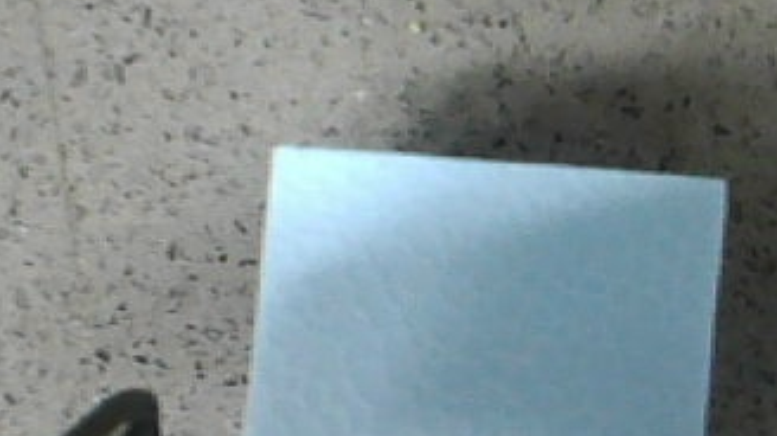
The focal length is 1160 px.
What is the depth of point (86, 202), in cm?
21.5
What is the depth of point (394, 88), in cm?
21.5
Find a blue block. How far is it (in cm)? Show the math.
Position in the image: (477, 422)
Edges: (255, 377), (705, 426)
Size in the image = sqrt((705 - 255)**2 + (426 - 377)**2) = 453 px
Physical size ~ 5.7 cm
Depth = focal length * physical size / size in the image = 1160 * 5.7 / 453 = 14.6 cm
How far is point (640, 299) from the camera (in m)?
0.147
